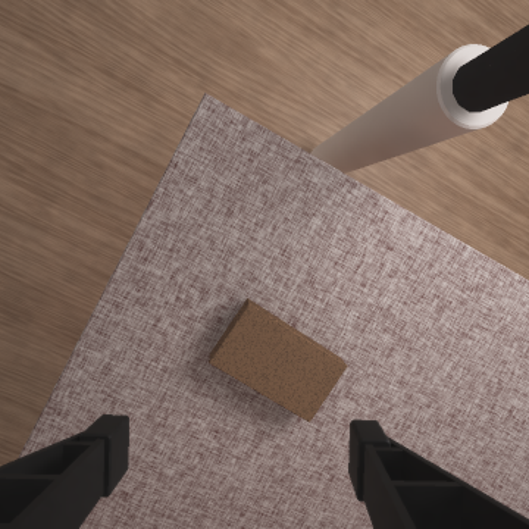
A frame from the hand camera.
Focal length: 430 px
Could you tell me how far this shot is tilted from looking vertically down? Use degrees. 9 deg
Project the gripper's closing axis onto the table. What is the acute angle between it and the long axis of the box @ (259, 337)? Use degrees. 33 deg
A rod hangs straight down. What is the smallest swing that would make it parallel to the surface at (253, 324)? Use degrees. 90 deg
